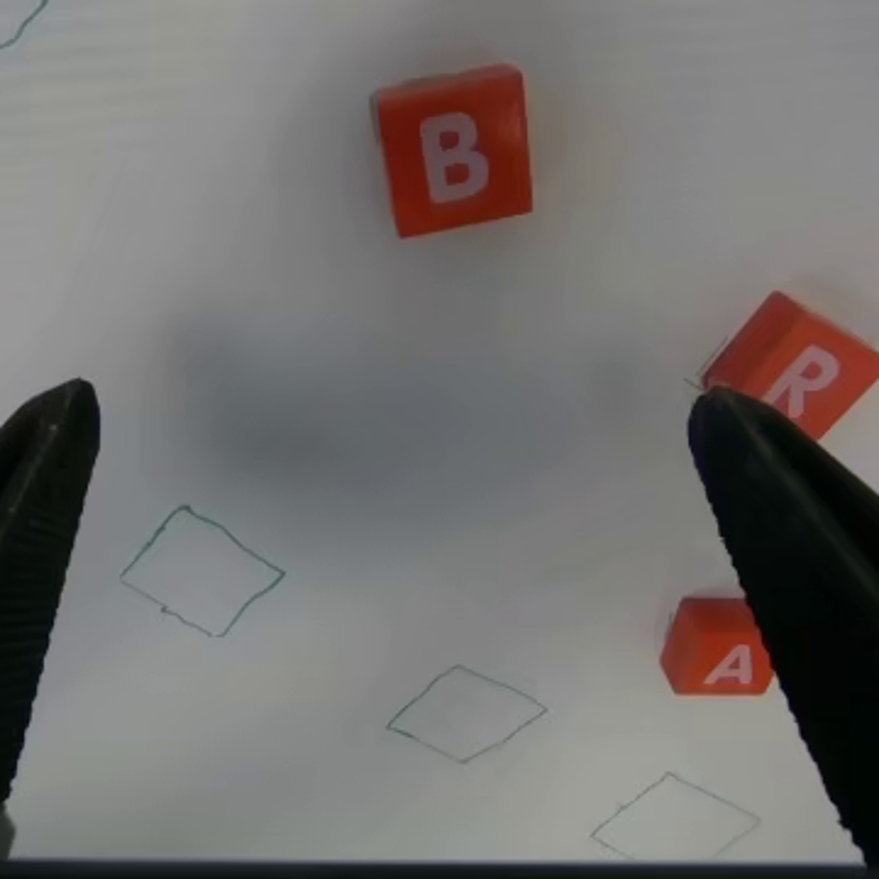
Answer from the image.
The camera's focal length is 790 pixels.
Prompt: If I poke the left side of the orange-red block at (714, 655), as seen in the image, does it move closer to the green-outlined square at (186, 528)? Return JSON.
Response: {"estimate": "no"}

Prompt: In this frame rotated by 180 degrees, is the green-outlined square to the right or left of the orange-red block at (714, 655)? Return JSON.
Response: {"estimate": "right"}

